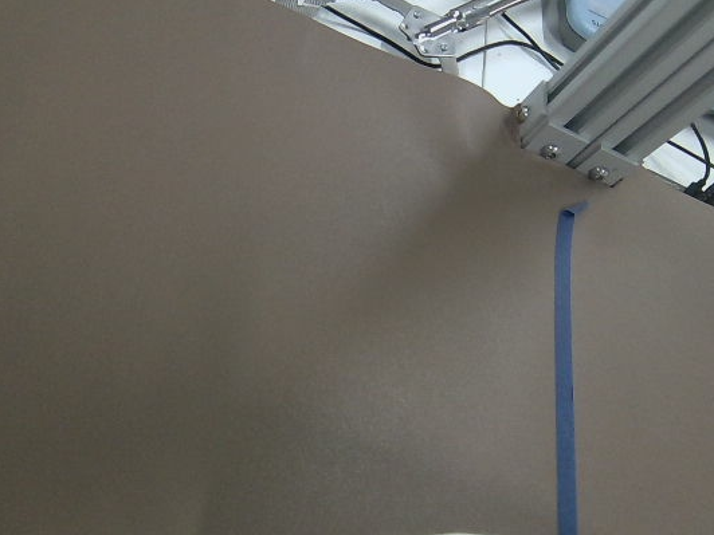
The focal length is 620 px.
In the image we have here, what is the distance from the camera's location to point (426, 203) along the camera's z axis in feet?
1.005

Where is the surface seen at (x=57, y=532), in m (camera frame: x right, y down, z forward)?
(-0.091, 0.080, 0.184)

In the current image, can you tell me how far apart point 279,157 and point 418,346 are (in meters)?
0.105

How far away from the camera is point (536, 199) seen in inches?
13.35

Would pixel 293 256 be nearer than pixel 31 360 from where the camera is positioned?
No

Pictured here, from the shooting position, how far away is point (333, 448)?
0.232 metres

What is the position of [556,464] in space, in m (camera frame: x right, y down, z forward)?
(0.085, 0.085, 0.269)

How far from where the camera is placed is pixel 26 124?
24.0 centimetres

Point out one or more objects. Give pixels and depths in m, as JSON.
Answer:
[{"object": "aluminium post", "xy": [634, 77], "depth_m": 0.299}]

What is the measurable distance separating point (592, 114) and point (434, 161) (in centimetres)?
8.4

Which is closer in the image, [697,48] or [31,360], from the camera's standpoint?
[31,360]

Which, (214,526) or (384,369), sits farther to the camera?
(384,369)

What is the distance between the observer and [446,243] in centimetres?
30.0

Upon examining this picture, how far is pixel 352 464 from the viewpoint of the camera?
232 millimetres

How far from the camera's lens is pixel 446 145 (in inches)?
13.02

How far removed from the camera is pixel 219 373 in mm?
227

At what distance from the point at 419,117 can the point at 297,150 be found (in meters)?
0.079

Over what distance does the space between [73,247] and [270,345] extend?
81mm
